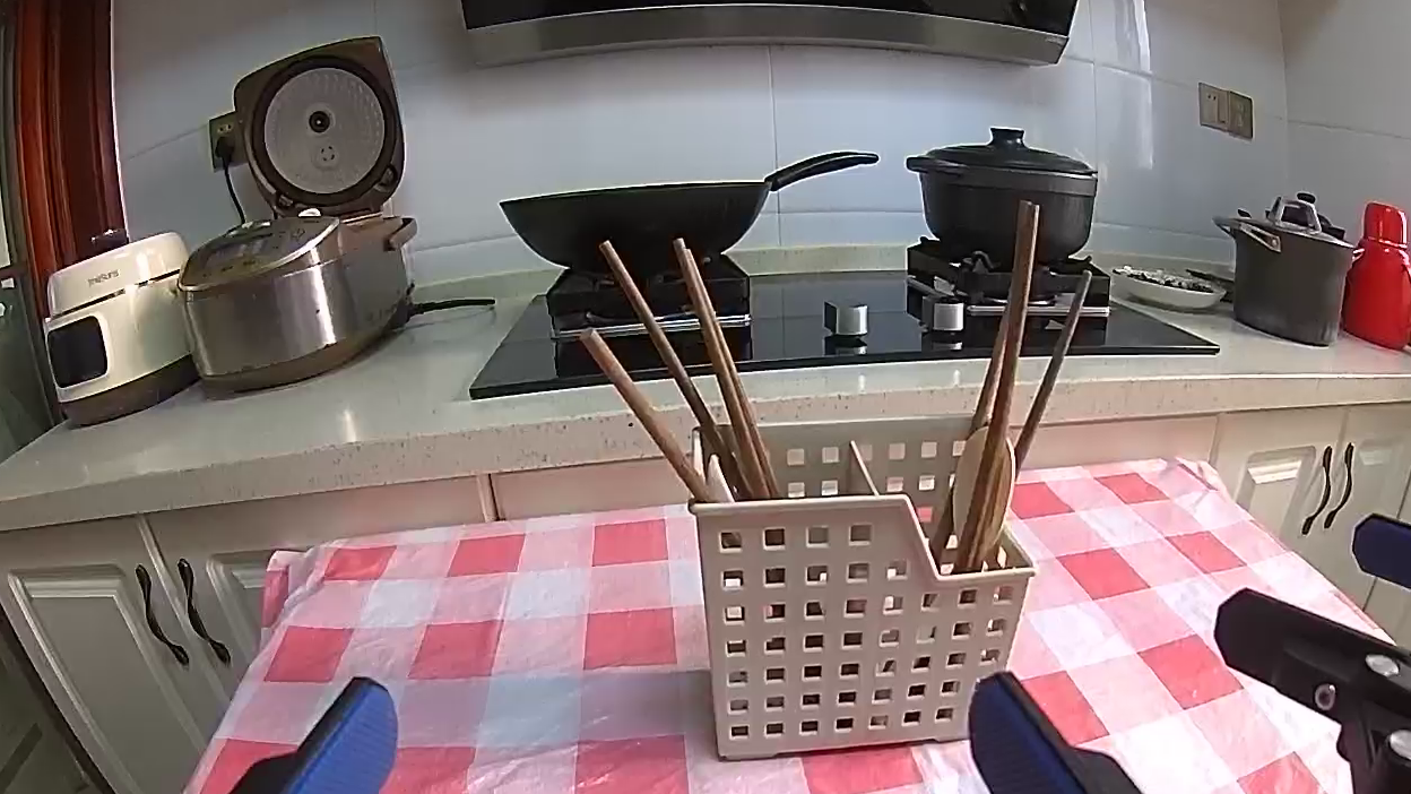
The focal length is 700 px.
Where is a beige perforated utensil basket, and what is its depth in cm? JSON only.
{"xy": [840, 640], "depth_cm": 29.3}
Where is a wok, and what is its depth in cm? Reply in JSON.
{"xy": [563, 226], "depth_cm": 67.9}
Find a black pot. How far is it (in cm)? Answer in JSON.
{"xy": [978, 186], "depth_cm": 68.9}
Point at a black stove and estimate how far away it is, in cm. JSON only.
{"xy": [934, 313], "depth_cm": 62.5}
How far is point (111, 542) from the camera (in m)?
0.556
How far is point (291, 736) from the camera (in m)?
0.352
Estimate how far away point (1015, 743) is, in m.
0.096
